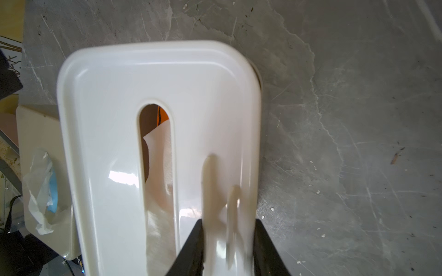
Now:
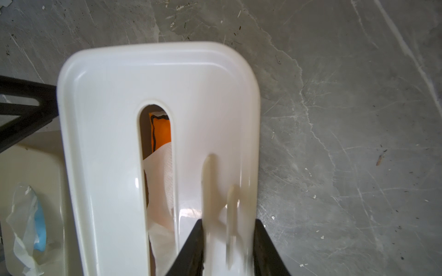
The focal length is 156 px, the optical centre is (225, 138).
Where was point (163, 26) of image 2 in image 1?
[176, 8]
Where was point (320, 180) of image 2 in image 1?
[325, 174]
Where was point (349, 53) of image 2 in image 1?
[369, 38]
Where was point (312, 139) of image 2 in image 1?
[321, 130]
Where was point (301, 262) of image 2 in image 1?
[299, 258]
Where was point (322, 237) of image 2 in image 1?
[323, 236]
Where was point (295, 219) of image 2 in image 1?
[296, 213]
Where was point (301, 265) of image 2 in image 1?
[298, 262]
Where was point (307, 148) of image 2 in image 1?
[313, 140]
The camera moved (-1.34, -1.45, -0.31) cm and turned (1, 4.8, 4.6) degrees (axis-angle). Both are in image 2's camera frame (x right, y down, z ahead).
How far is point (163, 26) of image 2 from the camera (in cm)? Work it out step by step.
Match in image 1: (176, 8)
Lens distortion: small, but non-square pixels can throw off triangulation
Depth by eye ≈ 21.6 cm
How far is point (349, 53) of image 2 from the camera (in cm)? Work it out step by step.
Match in image 1: (369, 38)
Lens distortion: small, but non-square pixels can throw off triangulation
Depth by eye ≈ 17.2 cm
